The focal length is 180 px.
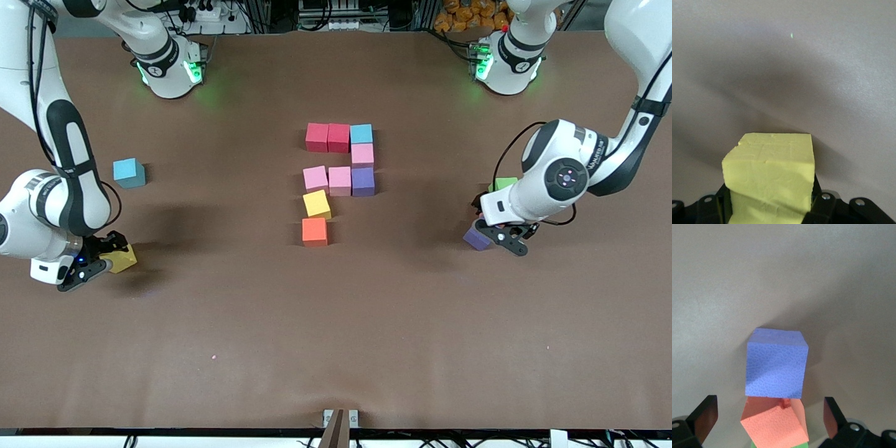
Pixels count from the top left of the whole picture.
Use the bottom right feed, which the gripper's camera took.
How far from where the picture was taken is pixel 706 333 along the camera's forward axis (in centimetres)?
23.1

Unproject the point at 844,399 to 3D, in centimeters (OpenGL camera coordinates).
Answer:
(9.0, -9.4, -26.7)

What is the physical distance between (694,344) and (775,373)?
12.3cm

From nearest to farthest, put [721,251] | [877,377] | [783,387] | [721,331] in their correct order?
[783,387], [721,251], [721,331], [877,377]

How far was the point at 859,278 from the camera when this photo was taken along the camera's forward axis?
0.731 feet

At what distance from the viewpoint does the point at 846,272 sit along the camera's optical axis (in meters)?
0.22

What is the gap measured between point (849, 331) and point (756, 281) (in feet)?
0.44

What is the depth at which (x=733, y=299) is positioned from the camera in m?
0.22

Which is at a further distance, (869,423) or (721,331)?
(869,423)

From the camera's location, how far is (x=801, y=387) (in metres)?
0.19

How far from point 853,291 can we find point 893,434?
0.17m

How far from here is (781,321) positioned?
0.23m

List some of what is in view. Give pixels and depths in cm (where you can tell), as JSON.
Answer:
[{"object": "green cube", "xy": [802, 445]}, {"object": "purple block", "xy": [777, 364], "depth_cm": 17.9}, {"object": "salmon-red block", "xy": [776, 427], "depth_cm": 20.0}]

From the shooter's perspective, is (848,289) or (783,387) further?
(848,289)

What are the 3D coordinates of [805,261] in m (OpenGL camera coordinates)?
(0.026, 0.088, -0.214)

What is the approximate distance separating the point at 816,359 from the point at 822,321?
2.04 inches

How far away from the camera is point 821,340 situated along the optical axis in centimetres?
24.1

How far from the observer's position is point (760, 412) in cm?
19.7
